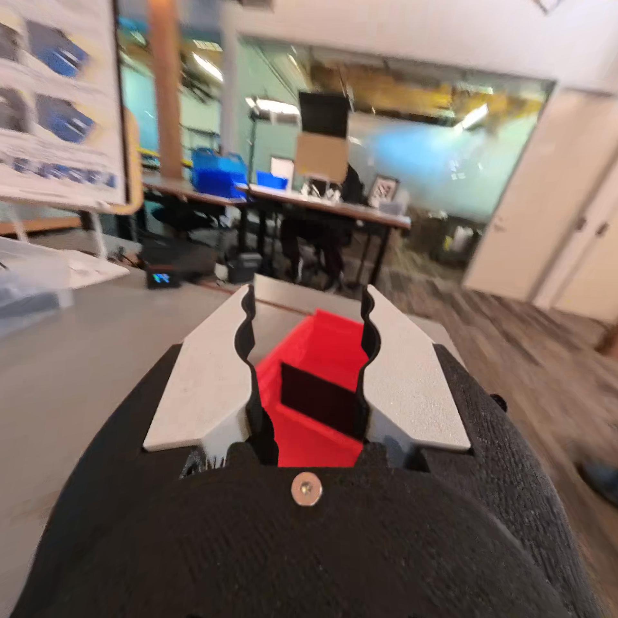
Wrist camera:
Need depth of the black divider panel at pixel column 317, row 397 from the camera. Give it in centimeters. Answer: 35 cm
Depth estimate for point column 374, row 96, please. Give it in centimeters. Answer: 334 cm
depth of the red bin at pixel column 321, row 337
Give it in centimeters. Answer: 47 cm
Give me the depth of the instruction sheet at pixel column 57, row 100. Give it in centimeters. Answer: 52 cm
Which lies at a shorter distance from the camera: point column 517, row 370 or point column 384, row 349? Answer: point column 384, row 349
Which sits further from the lens, point column 498, row 295 or point column 482, row 26? Answer: point column 498, row 295
Between the instruction sheet at pixel column 57, row 100 and the black divider panel at pixel column 317, row 397, how far is it (centimeters)? Answer: 76 cm
quick check: point column 247, row 304 or point column 269, row 189 closer to cam? Answer: point column 247, row 304
